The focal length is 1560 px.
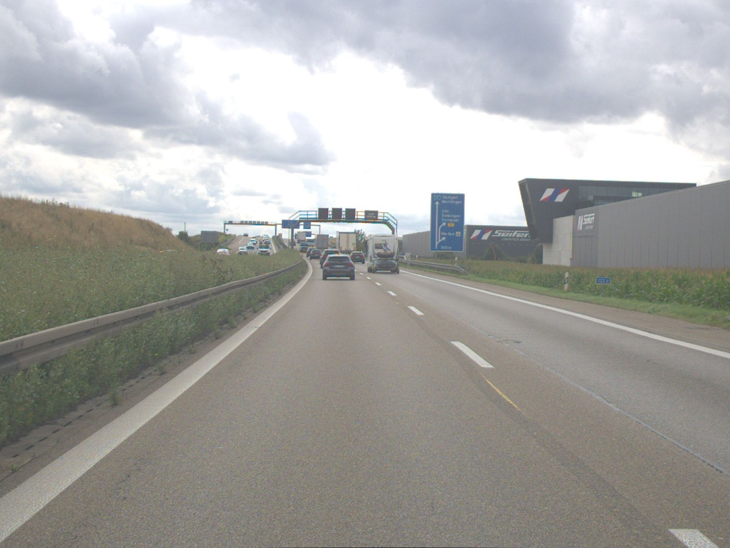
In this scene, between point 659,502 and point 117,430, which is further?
point 117,430

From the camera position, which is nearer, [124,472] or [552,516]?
[552,516]

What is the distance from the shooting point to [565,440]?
1277 cm

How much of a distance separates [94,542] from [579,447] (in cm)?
522

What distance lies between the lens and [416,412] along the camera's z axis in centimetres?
1490

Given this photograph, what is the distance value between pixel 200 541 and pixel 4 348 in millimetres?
4675

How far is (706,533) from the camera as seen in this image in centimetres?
854

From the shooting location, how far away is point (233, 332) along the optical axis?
27491mm

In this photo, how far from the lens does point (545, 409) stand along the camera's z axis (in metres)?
15.2

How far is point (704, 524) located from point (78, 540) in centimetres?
349

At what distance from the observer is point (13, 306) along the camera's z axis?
13.5m

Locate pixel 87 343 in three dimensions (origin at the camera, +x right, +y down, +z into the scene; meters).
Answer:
(-2.80, 0.69, 15.76)

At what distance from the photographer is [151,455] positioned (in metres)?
11.5

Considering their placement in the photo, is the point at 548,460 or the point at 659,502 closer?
the point at 659,502

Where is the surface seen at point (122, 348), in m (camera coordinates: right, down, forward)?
(-2.58, 0.79, 16.63)

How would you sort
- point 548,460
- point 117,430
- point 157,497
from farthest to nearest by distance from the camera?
point 117,430 → point 548,460 → point 157,497

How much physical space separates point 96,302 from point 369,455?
610 centimetres

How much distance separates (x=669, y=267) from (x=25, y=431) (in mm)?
59561

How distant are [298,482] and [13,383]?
314 centimetres

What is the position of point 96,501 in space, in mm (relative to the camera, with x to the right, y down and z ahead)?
(-1635, 1373, 9524)

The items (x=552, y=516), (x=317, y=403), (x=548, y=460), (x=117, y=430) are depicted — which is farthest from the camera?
(x=317, y=403)

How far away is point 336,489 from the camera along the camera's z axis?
10042 mm

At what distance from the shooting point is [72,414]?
14.2 meters
